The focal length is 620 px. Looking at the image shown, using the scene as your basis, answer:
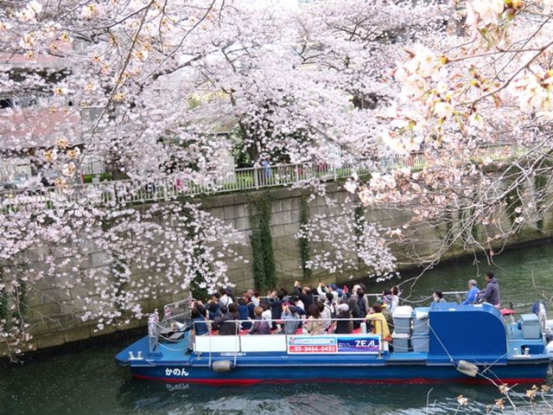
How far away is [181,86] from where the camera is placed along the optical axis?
1825 centimetres

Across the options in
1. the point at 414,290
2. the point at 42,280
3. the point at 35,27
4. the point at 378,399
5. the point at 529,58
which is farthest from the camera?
the point at 414,290

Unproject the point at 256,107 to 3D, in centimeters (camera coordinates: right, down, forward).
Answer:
(-62, -302, 1874)

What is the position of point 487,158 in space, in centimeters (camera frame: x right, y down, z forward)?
(461, -107, 1347)

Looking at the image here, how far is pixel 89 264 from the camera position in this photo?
1684 cm

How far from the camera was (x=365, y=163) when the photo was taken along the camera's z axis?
68.0 ft

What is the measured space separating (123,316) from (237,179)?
5.57 metres

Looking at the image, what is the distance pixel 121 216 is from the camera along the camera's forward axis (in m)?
17.2

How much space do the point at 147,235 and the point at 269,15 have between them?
762 cm

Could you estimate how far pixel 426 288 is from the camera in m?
20.4

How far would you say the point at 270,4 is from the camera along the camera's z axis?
63.2 feet

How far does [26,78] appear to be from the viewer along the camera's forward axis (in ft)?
50.5

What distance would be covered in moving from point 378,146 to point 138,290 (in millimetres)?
8934

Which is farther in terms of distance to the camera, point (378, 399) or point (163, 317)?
point (163, 317)

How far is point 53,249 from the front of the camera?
16.1 metres

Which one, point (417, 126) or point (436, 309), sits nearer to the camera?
point (417, 126)

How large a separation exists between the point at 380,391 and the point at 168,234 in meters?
7.90

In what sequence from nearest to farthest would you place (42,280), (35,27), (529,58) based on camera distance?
(529,58), (35,27), (42,280)

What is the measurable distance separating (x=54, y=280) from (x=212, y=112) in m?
6.74

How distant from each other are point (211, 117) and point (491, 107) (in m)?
11.2

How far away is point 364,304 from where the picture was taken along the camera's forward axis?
14.5m

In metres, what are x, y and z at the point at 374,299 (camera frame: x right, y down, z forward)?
(3.04, 2.85, 19.12)
